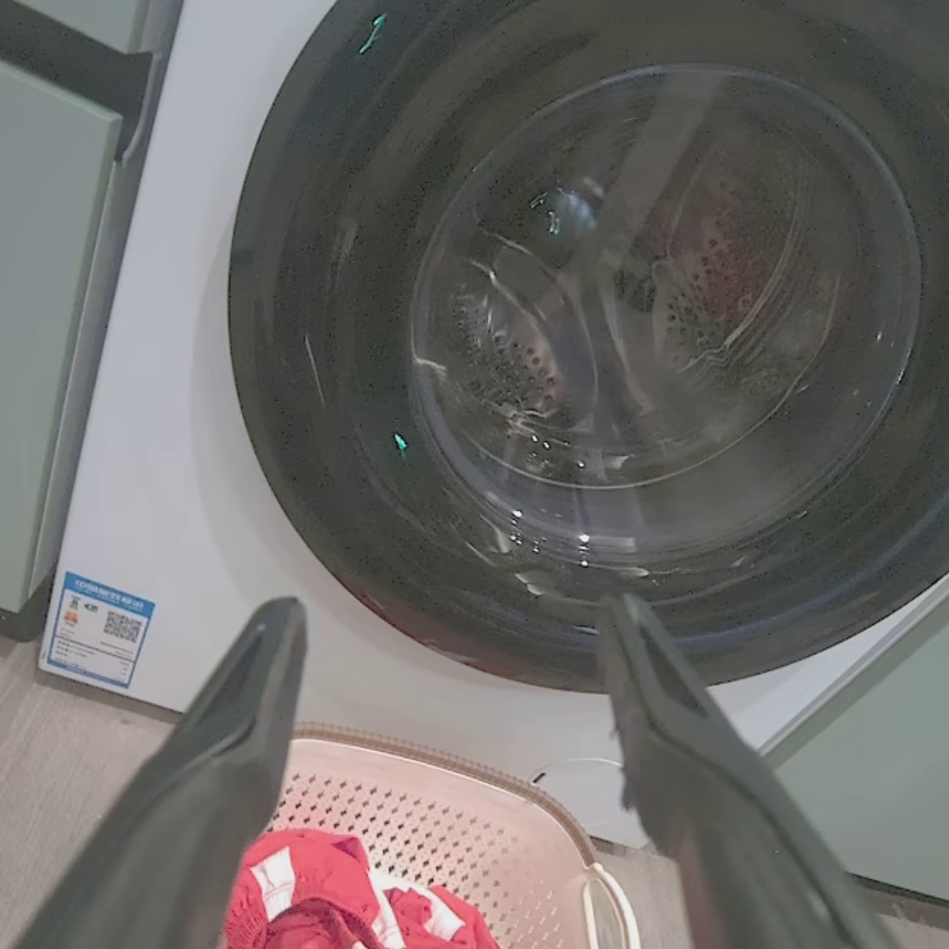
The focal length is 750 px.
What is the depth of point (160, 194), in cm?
40.6
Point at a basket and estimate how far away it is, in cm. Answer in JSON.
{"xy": [466, 829], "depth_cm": 62.5}
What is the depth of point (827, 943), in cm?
6.3
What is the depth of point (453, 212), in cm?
42.3
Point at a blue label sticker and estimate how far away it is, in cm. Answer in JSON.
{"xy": [99, 615], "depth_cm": 59.1}
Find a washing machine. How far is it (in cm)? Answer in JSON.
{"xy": [662, 299], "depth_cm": 46.3}
